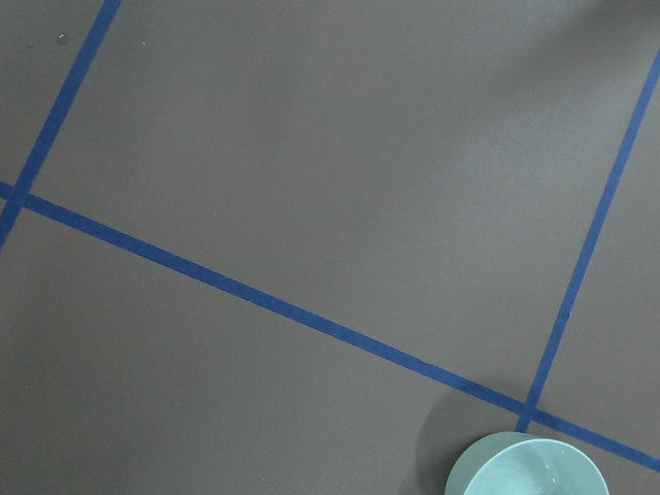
The surface at 521,452 is at a depth of thirty-six centimetres.
The surface at 633,236 is farther from the camera than the surface at 63,298 by seven centimetres.
The depth of the surface at 361,255 is thirty-five centimetres.
Relative to the camera, the surface at 92,267 sits at a depth of thirty-two centimetres.
The z-distance from the camera to the surface at 202,140 is thirty-three centimetres.
